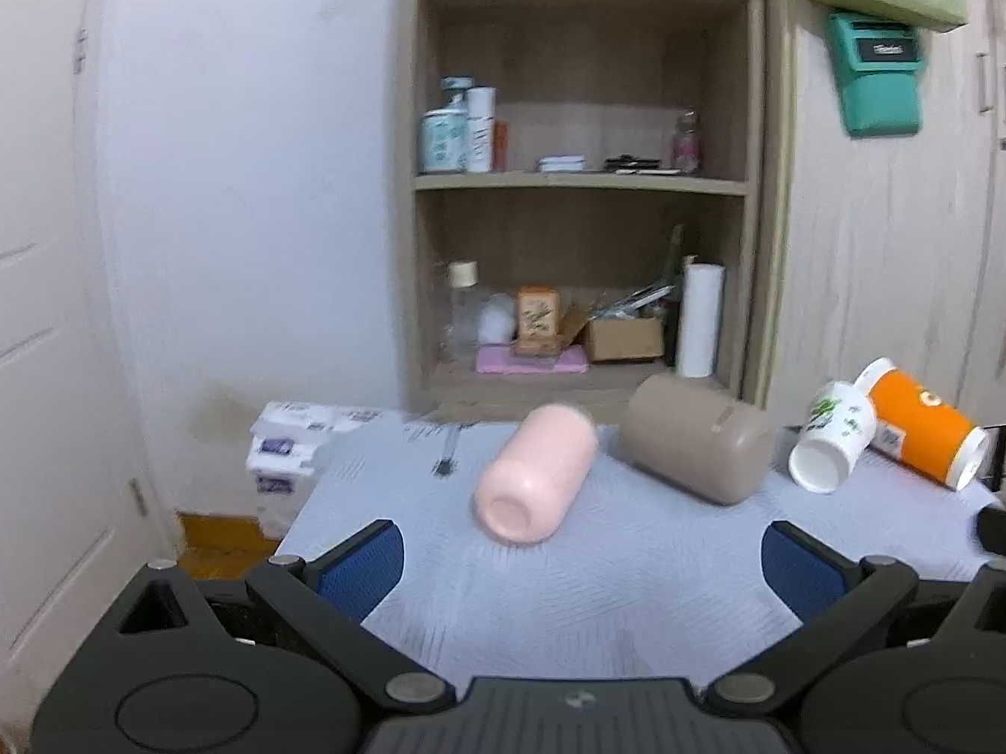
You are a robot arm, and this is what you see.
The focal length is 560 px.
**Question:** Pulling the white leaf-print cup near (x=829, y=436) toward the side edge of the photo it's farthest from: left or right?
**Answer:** Left.

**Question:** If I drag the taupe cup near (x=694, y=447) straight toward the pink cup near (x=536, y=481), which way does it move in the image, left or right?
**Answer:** Left.

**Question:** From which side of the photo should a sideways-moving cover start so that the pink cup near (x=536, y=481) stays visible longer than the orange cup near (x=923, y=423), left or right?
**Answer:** Right.

